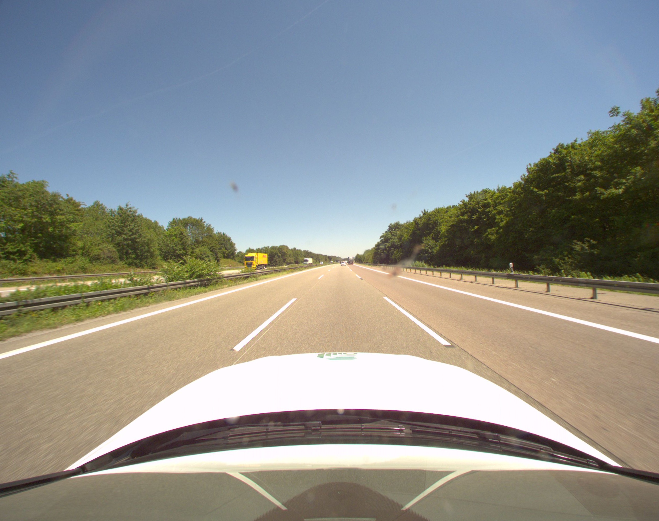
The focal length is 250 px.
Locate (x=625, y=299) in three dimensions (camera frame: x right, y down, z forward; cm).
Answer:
(1057, 145, 894)

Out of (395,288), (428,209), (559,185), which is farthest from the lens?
(428,209)

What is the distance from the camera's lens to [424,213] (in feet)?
193

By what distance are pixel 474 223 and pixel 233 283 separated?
109ft

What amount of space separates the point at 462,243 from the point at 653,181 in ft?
73.4

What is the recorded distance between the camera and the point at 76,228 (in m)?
28.7

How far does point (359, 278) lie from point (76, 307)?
17.3 m

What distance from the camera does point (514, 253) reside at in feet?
83.2

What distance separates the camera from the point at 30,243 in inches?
1000

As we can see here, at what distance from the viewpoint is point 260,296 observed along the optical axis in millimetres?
11158

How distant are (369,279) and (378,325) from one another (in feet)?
47.6

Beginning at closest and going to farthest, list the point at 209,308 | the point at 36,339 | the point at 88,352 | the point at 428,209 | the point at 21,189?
1. the point at 88,352
2. the point at 36,339
3. the point at 209,308
4. the point at 21,189
5. the point at 428,209

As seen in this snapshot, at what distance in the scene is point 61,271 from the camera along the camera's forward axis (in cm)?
2733

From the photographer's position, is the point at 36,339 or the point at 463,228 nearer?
the point at 36,339

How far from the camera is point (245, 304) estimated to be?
29.6 ft

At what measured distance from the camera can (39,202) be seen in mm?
25298

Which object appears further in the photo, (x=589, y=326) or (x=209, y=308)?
(x=209, y=308)

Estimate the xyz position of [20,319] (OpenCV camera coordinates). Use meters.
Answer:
(-7.85, 1.50, 6.18)

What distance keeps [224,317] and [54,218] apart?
33954mm

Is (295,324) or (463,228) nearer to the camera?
(295,324)

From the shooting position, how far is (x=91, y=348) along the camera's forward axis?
14.8ft

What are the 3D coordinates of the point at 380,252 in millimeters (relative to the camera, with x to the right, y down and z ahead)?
(14872, -2048, 78897)

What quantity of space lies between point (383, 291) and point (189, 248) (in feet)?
158
